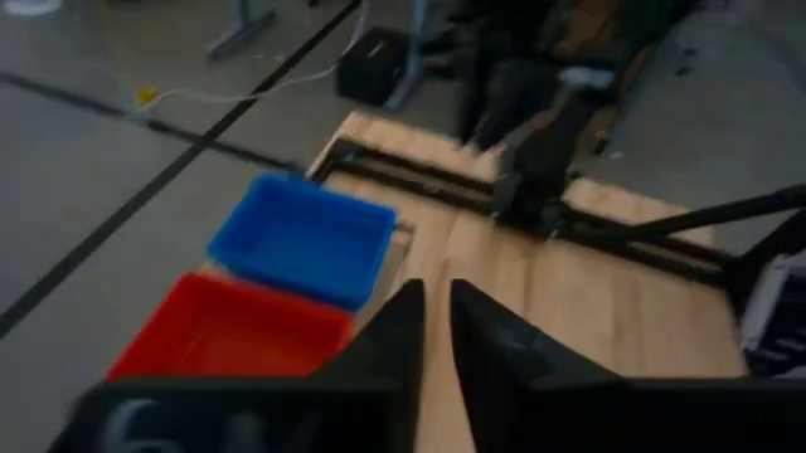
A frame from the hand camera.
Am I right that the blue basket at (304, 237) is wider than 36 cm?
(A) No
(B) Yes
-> A
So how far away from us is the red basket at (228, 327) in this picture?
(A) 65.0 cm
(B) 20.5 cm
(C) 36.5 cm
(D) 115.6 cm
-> C
